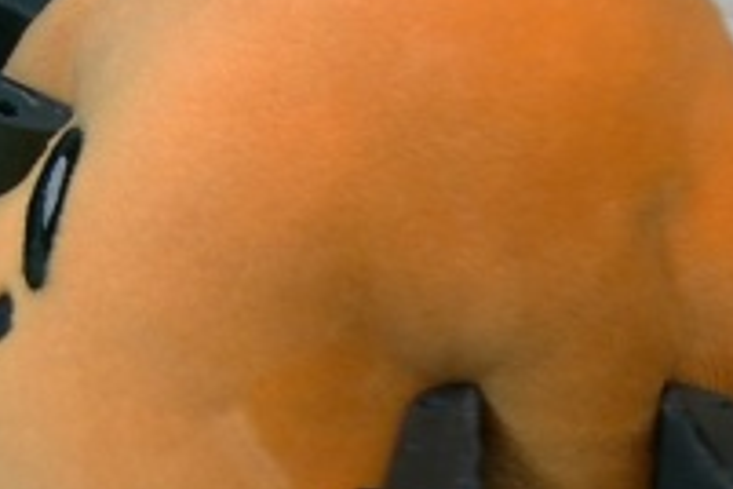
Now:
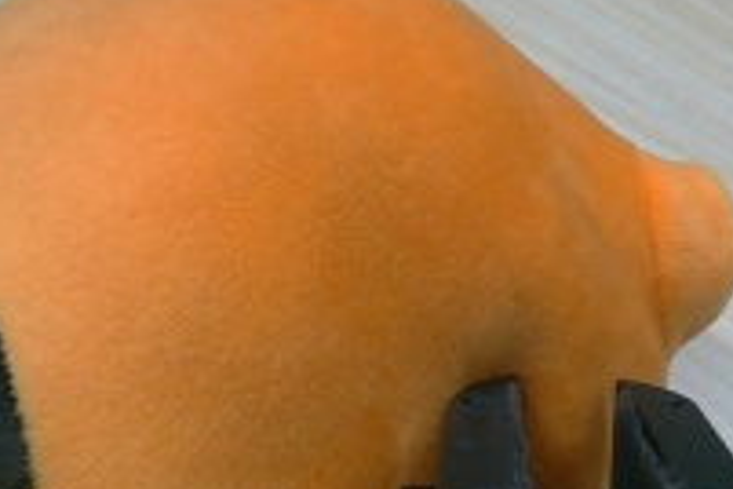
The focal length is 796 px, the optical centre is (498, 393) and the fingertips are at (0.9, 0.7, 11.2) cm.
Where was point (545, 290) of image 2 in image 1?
[717, 132]
